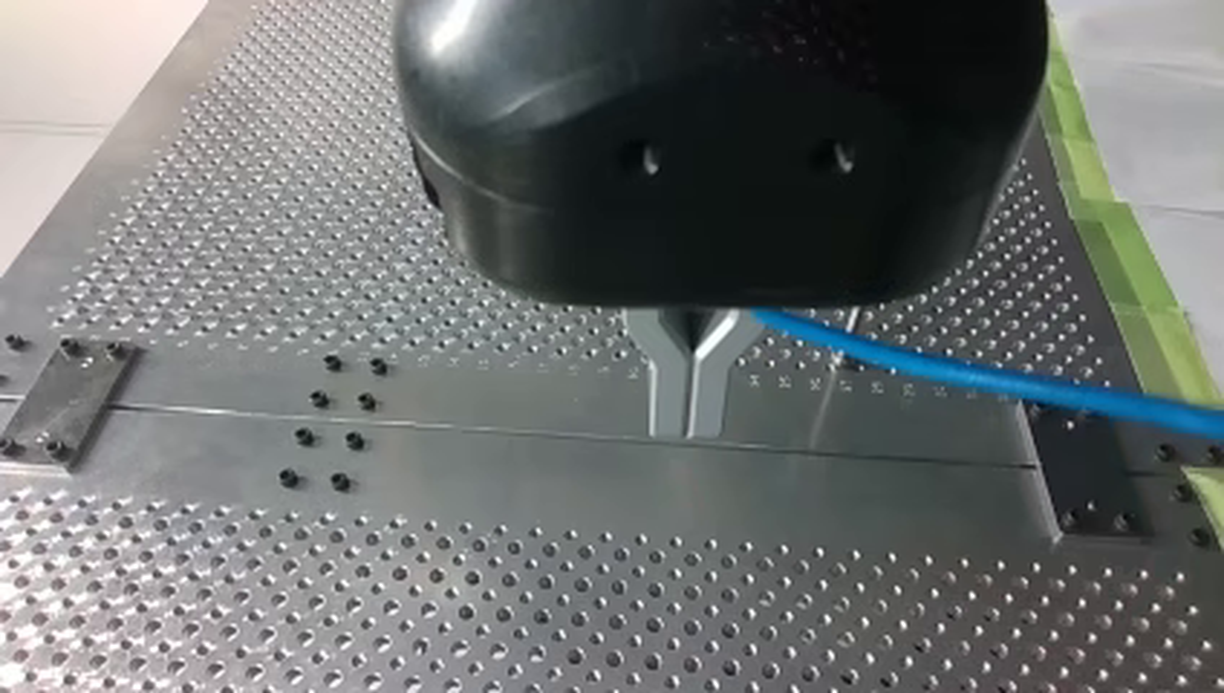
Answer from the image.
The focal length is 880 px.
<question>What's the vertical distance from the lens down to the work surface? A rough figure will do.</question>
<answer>about 44 cm</answer>
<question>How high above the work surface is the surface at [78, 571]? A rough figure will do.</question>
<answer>about 0 cm</answer>
